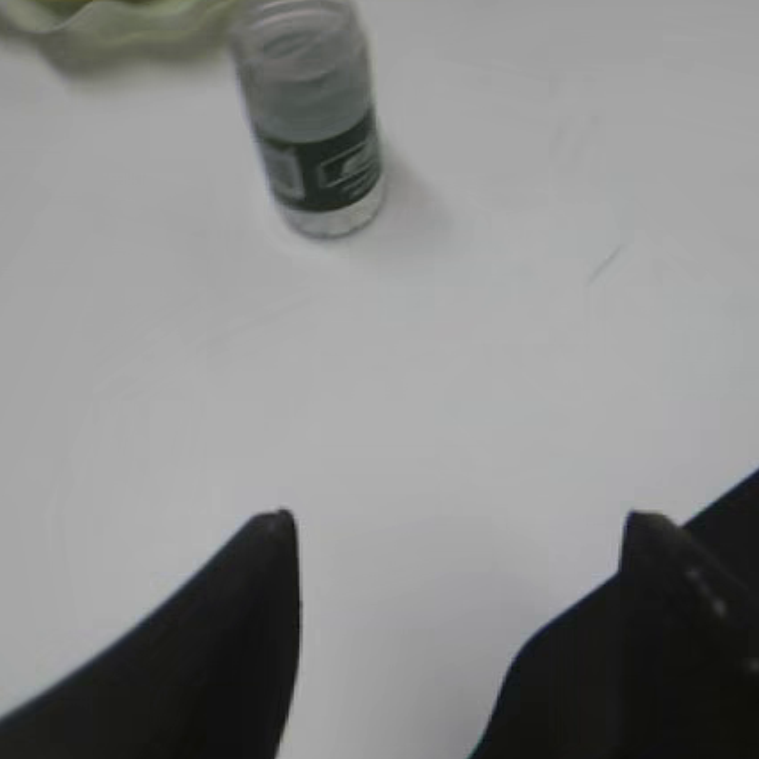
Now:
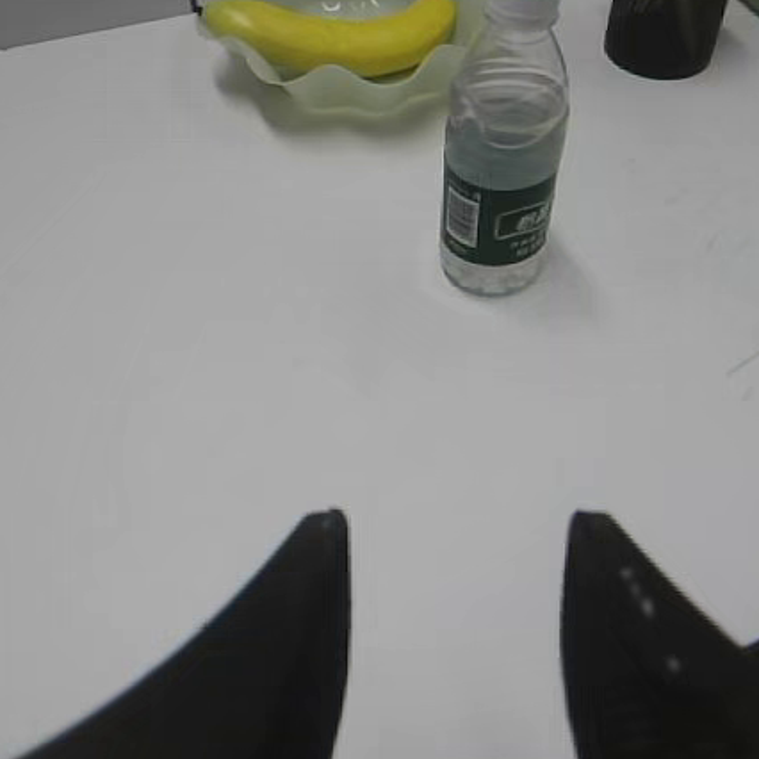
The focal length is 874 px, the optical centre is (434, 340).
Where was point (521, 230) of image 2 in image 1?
[348, 173]
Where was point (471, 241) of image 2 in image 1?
[299, 192]
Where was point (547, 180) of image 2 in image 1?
[362, 120]
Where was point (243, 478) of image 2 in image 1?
[102, 501]
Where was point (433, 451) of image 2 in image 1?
[299, 430]
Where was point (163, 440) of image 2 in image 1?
[7, 477]
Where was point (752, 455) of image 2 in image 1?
[620, 367]
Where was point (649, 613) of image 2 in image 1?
on the gripper
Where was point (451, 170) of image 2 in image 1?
[256, 121]
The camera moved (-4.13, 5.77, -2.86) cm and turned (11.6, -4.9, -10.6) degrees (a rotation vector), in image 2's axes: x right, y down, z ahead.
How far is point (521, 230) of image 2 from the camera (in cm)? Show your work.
In image 1: (348, 173)
Lens distortion: small
Without the rotation = (348, 173) rotated by (-11.6, 4.9, 10.6) degrees = (439, 346)
Shift in y = 346 - 230 = 116 px
Pixels from centre = 346 - 340 = 6 px
Depth = (focal length · move down - pixels from centre · move ahead) / shift = (874 · 5.77 - 6 · (-2.86)) / 116 = (5042.98 - (-17.16)) / 116 = 5060.14 / 116 = 43.6 cm
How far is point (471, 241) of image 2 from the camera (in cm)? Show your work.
In image 1: (299, 192)
Lens distortion: small
Without the rotation = (299, 192) rotated by (-11.6, 4.9, 10.6) degrees = (389, 355)
Shift in y = 355 - 241 = 114 px
Pixels from centre = 355 - 340 = 15 px
Depth = (focal length · move down - pixels from centre · move ahead) / shift = (874 · 5.77 - 15 · (-2.86)) / 114 = (5042.98 - (-42.9)) / 114 = 5085.88 / 114 = 44.6 cm
